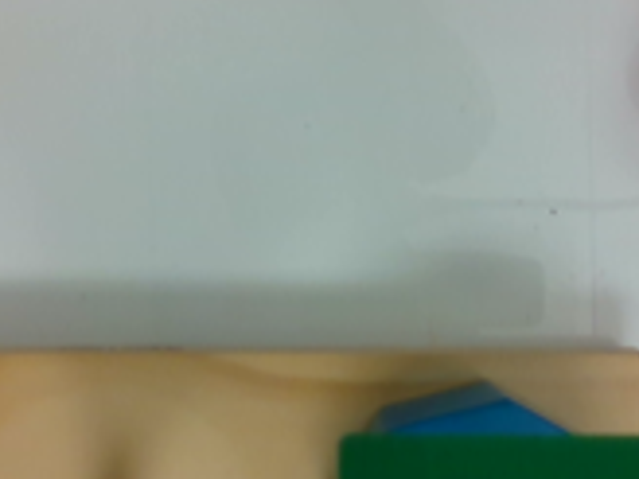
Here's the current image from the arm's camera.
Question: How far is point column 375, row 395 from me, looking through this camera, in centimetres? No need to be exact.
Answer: I'd estimate 31cm.

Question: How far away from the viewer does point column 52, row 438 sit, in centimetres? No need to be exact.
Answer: 30cm or so.

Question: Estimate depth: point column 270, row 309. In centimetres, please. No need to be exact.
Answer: It's 32cm away.

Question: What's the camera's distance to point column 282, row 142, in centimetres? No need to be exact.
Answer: Roughly 32cm from the viewpoint.

